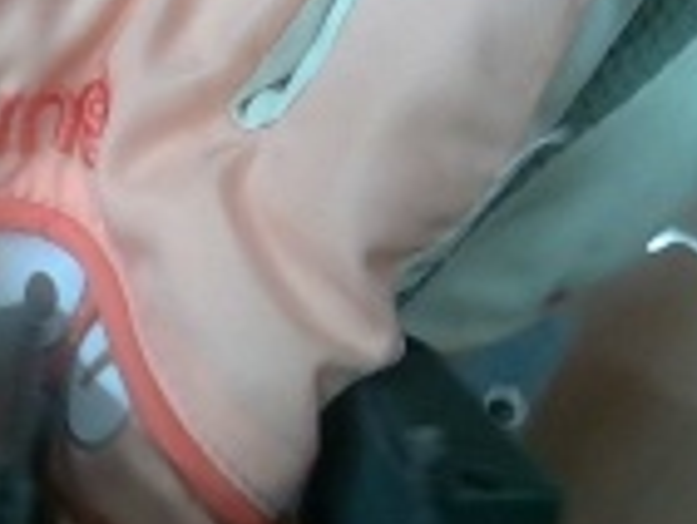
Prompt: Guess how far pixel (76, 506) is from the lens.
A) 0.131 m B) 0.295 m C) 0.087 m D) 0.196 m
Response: C

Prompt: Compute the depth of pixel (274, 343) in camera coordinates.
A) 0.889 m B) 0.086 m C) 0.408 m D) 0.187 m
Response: B

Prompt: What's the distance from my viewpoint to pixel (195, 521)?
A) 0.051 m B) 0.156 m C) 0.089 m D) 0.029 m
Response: C

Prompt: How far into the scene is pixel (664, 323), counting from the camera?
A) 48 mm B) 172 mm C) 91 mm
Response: B

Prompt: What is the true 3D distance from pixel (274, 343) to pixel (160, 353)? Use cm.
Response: 0.9 cm

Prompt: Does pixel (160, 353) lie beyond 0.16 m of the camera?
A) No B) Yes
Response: A

